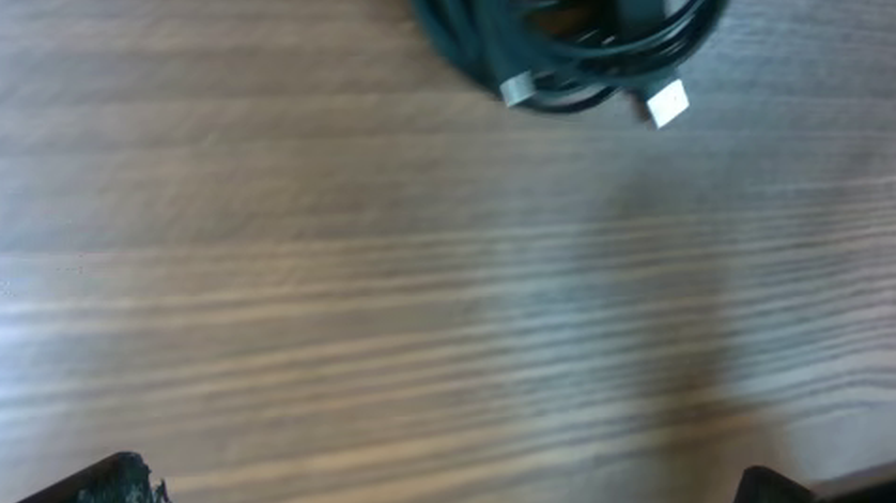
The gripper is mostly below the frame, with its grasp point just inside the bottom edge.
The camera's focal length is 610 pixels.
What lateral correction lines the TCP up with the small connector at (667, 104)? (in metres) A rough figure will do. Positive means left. -0.08
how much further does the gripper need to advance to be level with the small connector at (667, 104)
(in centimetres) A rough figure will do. 14
